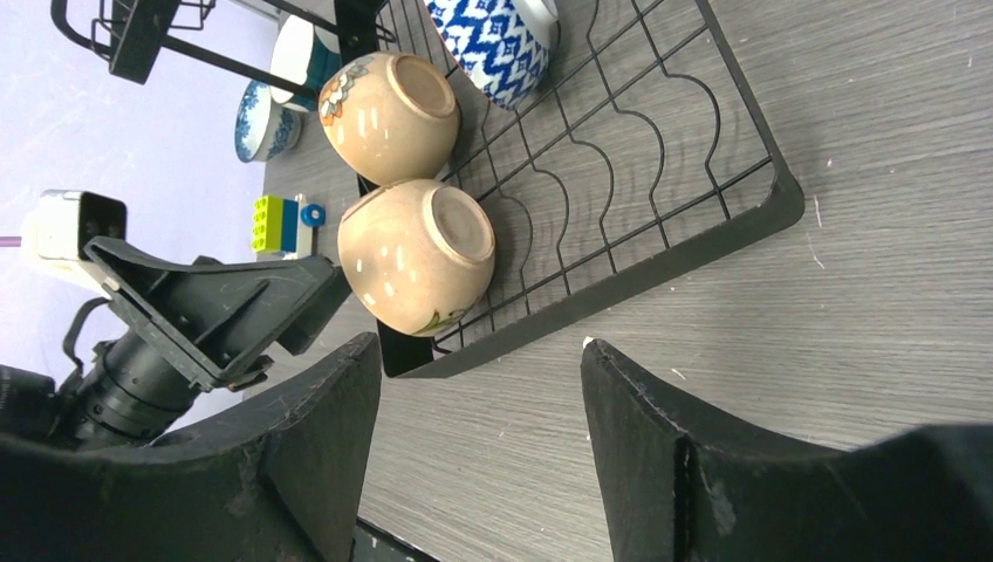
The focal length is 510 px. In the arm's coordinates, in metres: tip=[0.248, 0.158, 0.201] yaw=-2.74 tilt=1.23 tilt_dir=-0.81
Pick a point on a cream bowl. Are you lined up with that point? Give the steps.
Cream bowl: at (415, 231)
Going straight down, the gripper lands at: (721, 368)
Gap right in the image: about -0.139 m
Gap up in the image: about 0.086 m
Image right, in the arm's axes = (cos(yaw), sin(yaw)) = (cos(-2.74), sin(-2.74)) = (-0.920, -0.391)
Image up, in the arm's axes = (-sin(yaw), cos(yaw)) = (0.391, -0.920)
Move = gap right * image right + gap up * image up = -0.139 * (-0.920, -0.391) + 0.086 * (0.391, -0.920) = (0.162, -0.025) m
New position = tip + move = (0.248, 0.158) + (0.162, -0.025) = (0.410, 0.133) m
Distance to move = sqrt(0.162^2 + (-0.025)^2) = 0.164 m
Lined up (within 0.02 m)? 0.164 >= 0.02, so no
